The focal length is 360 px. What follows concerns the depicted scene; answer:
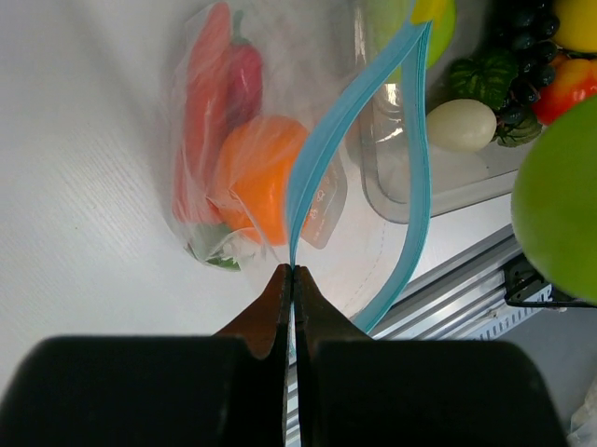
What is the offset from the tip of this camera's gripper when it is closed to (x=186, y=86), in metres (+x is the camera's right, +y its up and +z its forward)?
(-0.081, 0.122, 0.115)

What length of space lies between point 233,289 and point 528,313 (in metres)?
0.426

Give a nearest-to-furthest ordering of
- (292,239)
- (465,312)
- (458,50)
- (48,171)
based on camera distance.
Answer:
1. (292,239)
2. (48,171)
3. (458,50)
4. (465,312)

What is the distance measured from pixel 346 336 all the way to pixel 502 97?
11.99 inches

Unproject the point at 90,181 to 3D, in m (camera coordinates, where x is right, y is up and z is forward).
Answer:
(-0.158, 0.035, 0.272)

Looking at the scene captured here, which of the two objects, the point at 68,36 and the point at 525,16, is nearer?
the point at 68,36

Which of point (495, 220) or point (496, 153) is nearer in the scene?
point (496, 153)

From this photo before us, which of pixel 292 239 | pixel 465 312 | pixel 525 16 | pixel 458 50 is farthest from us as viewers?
pixel 465 312

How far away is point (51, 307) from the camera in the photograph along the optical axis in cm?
29.7

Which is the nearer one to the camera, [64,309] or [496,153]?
[64,309]

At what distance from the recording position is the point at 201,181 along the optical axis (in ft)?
0.869

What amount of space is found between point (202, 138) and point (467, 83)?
9.26 inches

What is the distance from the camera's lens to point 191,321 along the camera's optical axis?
34.5 cm

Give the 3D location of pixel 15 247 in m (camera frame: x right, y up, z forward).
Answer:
(-0.215, -0.015, 0.272)

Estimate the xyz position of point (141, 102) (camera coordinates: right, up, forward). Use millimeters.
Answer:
(-116, 91, 264)

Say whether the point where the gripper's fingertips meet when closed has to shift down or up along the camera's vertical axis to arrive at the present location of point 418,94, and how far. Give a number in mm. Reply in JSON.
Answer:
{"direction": "up", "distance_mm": 80}

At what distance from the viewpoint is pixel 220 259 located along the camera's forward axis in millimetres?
307

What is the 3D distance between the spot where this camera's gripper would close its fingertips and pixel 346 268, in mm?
241

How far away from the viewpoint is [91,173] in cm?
27.1

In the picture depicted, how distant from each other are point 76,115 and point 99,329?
18.2cm

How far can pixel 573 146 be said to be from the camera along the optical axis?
11.5 cm

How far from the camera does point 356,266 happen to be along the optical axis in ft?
1.269

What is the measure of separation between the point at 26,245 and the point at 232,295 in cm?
17.0

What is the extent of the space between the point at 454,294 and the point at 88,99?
43.0 cm

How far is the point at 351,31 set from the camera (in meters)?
0.290

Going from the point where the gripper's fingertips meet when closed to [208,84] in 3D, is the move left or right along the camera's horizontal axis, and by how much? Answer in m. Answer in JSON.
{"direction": "left", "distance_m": 0.064}

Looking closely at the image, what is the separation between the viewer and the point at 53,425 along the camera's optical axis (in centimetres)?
2.9
